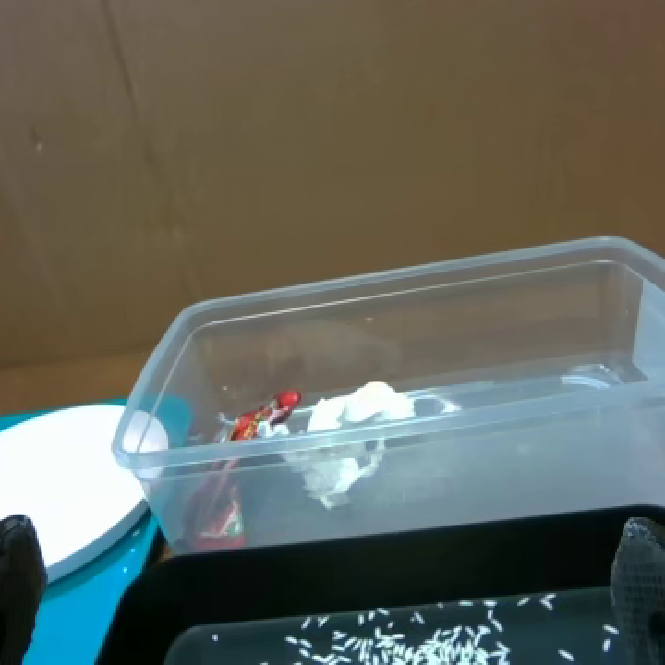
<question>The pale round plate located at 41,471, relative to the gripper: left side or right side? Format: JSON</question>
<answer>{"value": "left"}</answer>
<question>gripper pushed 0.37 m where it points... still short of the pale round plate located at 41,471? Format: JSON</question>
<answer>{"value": false}</answer>
